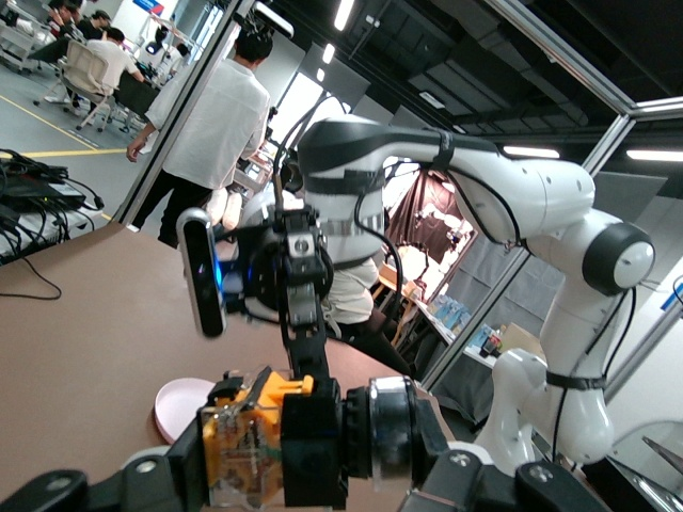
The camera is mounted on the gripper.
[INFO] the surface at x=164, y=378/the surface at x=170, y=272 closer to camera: the surface at x=164, y=378
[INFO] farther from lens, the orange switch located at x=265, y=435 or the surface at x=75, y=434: the surface at x=75, y=434
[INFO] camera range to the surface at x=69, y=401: 24 in
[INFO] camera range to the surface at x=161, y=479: 4 in
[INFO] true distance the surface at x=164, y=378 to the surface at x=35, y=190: 26 in
